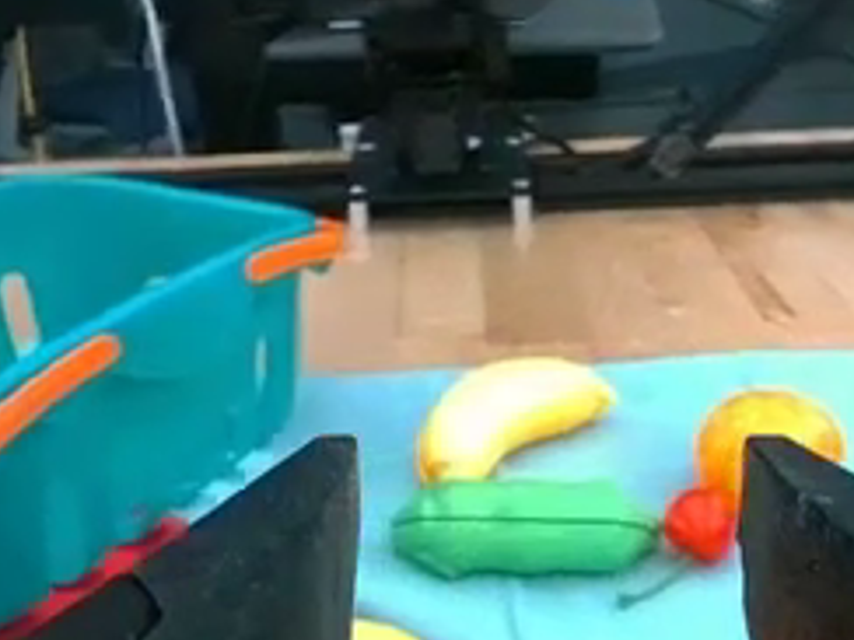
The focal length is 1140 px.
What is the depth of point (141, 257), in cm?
50.2
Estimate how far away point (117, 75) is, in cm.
238.6
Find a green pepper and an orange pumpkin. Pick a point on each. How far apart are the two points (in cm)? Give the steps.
Green pepper: pixel (477, 526), depth ≈ 37.6 cm
Orange pumpkin: pixel (778, 407), depth ≈ 41.3 cm
Difference across the image ≈ 11.6 cm
Depth difference = 41.3 − 37.6 = 3.7 cm
Total distance = √(difference across the image² + depth difference²) = √(11.6² + 3.7²) = 12.2 cm
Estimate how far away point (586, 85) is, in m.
1.017
